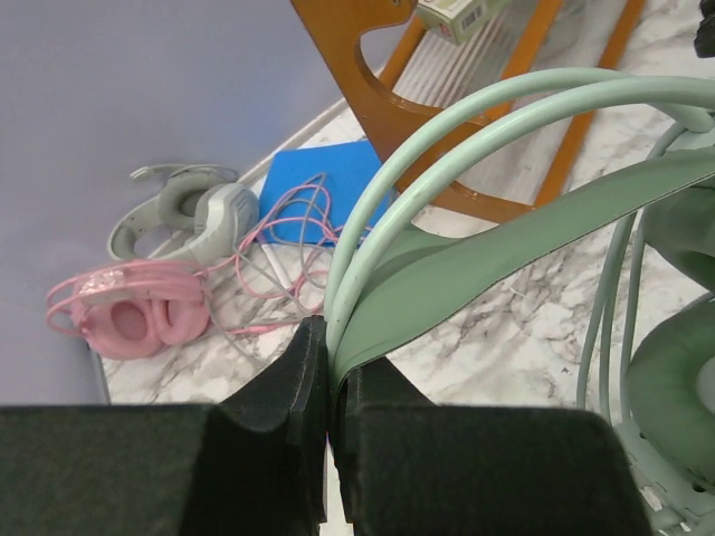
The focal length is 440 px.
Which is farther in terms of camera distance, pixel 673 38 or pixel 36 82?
pixel 673 38

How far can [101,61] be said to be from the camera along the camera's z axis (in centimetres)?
50.1

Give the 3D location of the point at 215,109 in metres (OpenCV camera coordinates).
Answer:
(-0.206, -0.230, 0.613)

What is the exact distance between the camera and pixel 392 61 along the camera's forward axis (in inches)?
17.78

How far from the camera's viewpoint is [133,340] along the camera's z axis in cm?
58.8

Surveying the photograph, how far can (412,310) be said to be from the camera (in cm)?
10.5

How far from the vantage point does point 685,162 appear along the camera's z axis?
0.383 feet

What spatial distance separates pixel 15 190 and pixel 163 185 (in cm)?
18.0

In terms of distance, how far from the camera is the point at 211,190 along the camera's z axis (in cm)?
60.3

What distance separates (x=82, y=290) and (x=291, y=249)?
25.8cm

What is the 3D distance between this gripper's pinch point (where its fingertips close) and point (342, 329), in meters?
0.035

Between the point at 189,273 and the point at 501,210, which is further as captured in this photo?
the point at 189,273

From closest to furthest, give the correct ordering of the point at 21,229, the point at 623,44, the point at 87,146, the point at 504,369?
the point at 504,369
the point at 623,44
the point at 87,146
the point at 21,229

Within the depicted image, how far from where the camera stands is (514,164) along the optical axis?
536 mm

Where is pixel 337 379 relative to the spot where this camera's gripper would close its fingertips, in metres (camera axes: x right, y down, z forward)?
(0.001, 0.007, -0.042)

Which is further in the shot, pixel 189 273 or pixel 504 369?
pixel 189 273

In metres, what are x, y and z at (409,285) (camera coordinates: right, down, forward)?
(0.012, 0.003, 0.112)

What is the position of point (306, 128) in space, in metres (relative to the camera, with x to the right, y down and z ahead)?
(-0.088, -0.232, 0.702)

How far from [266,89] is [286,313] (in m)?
0.324

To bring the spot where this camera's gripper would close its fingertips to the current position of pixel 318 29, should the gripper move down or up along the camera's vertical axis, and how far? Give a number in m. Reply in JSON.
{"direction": "up", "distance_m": 0.218}

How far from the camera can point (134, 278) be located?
0.461 metres

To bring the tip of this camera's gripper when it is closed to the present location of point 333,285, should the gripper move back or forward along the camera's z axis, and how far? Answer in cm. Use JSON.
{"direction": "back", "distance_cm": 2.6}

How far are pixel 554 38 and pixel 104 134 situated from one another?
0.593 metres

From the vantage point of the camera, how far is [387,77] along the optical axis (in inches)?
17.52

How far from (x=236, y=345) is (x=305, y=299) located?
0.376 feet

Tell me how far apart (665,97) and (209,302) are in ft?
1.899

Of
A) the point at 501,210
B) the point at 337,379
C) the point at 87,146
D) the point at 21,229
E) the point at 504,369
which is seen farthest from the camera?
the point at 21,229
